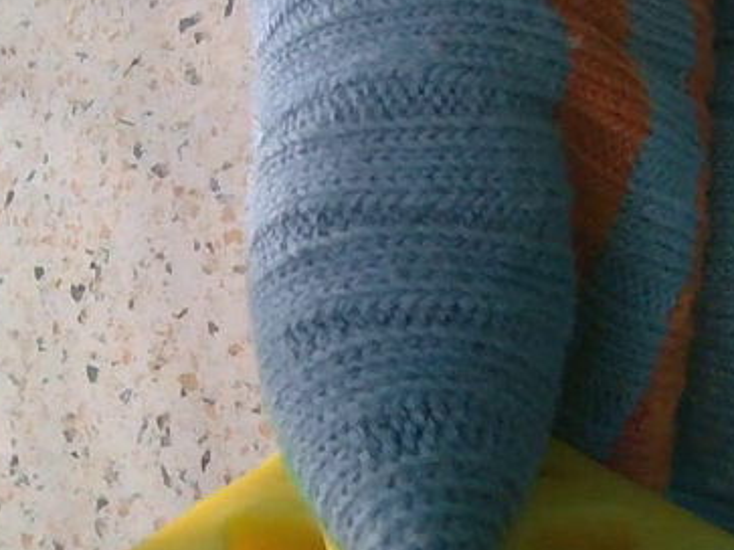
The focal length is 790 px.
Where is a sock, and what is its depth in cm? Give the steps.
Location: (484, 7)
Edges: (251, 197), (702, 197)
Size in the image = 702 - 251 = 451 px
True size ≈ 4.8 cm
Distance = focal length * true size / size in the image = 790 * 4.8 / 451 = 8.4 cm
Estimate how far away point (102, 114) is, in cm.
16.3
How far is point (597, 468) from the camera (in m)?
0.081
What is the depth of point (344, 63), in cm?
7.6
